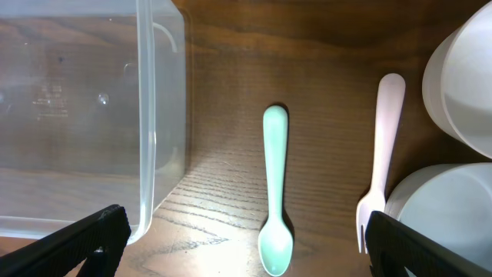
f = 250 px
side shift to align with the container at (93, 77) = Left: 152 mm.
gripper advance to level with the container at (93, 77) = 178 mm.
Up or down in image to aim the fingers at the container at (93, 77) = Up.
